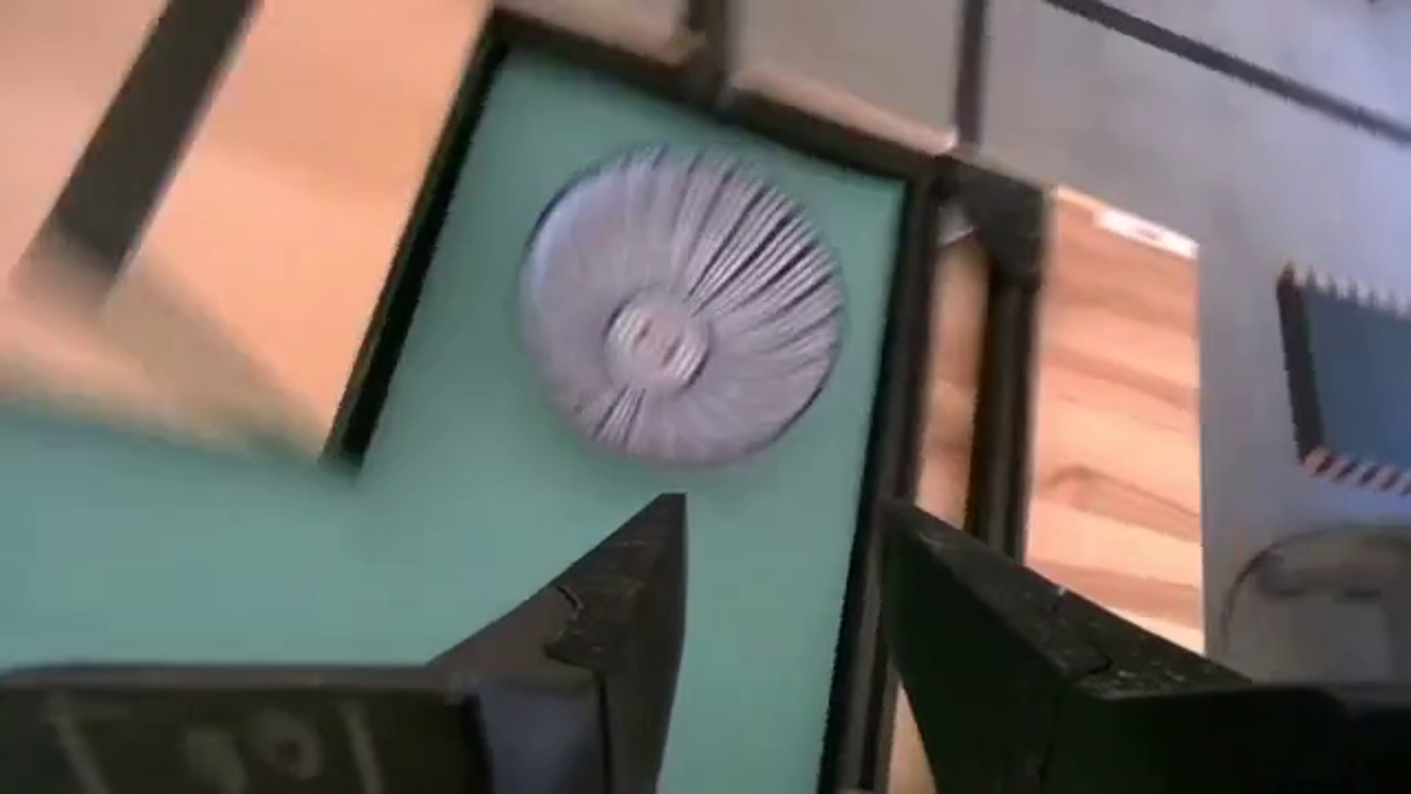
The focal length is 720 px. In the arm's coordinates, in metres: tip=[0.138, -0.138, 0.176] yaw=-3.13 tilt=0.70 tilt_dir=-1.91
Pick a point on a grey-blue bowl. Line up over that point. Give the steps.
Grey-blue bowl: pixel (686, 305)
Spot straight below the gripper: (607, 578)
Offset right in the picture ≈ 0.029 m
Offset up in the picture ≈ 0.123 m
Picture right, in the arm's axes = (cos(yaw), sin(yaw)) = (cos(-3.13), sin(-3.13)) = (-1.000, -0.012)
Picture up, in the arm's axes = (-sin(yaw), cos(yaw)) = (0.012, -1.000)
Move = offset right × picture right + offset up × picture up = 0.029 × (-1.000, -0.012) + 0.123 × (0.012, -1.000) = (-0.028, -0.123) m
New position = tip + move = (0.138, -0.138) + (-0.028, -0.123) = (0.110, -0.261) m
Distance to move = √((-0.028)² + (-0.123)²) = 0.126 m
Already lined up (within 0.02 m)? 0.126 ≥ 0.02, so no
